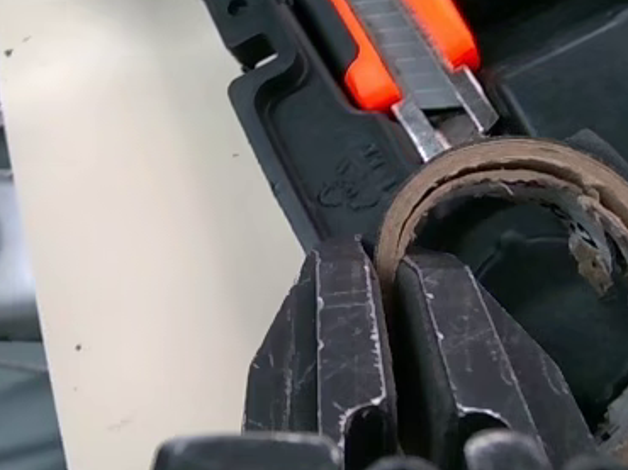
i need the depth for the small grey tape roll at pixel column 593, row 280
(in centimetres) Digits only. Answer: 10.5
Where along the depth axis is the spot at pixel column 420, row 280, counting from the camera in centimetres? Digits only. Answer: 8.2
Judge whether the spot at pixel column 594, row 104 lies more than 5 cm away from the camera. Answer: Yes.
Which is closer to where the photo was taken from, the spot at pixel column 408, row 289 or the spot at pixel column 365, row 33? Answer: spot at pixel column 408, row 289
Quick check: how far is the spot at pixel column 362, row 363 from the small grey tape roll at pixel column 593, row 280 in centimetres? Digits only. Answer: 5.6
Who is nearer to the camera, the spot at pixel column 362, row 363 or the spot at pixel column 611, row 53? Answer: spot at pixel column 362, row 363
